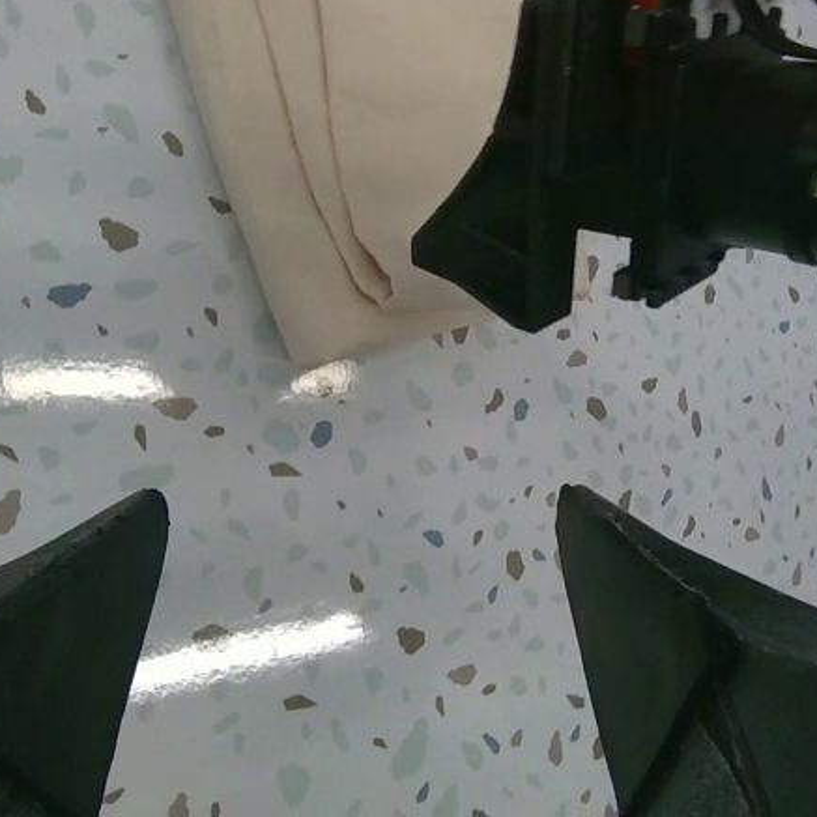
[request] How far does the arm still need to advance before the fingertips are even with the cloth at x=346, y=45?
[reply] The cloth lies ahead of the gripper tips, along the gripper axis, by 0.321 m.
[request] Could you tell me how far to the left or right the cloth is from the fingers?
[reply] Measured sideways from the fingers, the position of the cloth is 0.021 m left.
